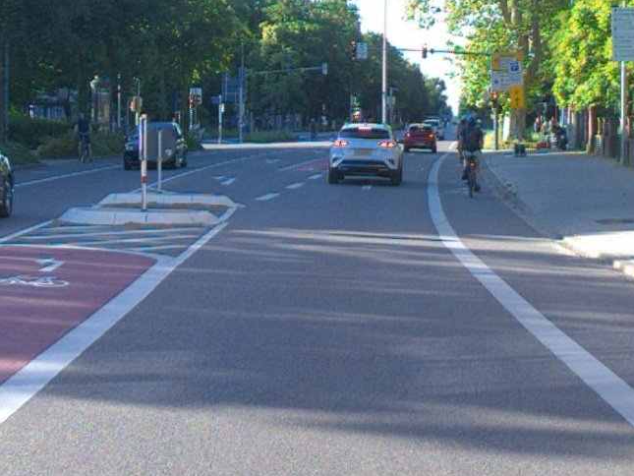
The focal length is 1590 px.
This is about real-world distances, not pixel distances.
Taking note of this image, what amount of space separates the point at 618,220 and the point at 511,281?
936 cm

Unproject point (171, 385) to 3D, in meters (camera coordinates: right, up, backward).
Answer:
(-0.84, -0.81, -9.21)

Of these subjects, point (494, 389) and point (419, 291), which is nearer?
point (494, 389)

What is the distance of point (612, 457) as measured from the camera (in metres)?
7.24

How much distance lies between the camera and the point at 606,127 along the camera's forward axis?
63061 mm

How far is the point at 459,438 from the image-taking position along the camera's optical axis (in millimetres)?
7720

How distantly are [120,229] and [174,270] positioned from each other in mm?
5527

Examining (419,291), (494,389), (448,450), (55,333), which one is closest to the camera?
(448,450)

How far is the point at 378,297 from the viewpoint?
13804 millimetres

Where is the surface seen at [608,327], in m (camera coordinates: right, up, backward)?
(2.16, -0.63, -11.83)

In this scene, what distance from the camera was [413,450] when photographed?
7370 mm

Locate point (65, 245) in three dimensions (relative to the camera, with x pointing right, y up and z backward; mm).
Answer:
(-2949, -80, -18670)

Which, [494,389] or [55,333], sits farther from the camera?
[55,333]

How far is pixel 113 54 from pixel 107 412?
6005cm

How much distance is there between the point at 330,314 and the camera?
1258cm

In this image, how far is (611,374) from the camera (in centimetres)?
963

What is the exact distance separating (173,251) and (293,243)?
6.17 feet

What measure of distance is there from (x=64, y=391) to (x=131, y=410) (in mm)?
580

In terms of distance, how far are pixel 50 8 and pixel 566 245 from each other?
118ft

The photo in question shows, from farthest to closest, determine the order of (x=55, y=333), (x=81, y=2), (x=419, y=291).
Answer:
(x=81, y=2), (x=419, y=291), (x=55, y=333)

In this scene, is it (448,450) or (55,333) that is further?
(55,333)

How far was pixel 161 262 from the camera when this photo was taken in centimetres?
1679

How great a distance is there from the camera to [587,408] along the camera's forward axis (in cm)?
847
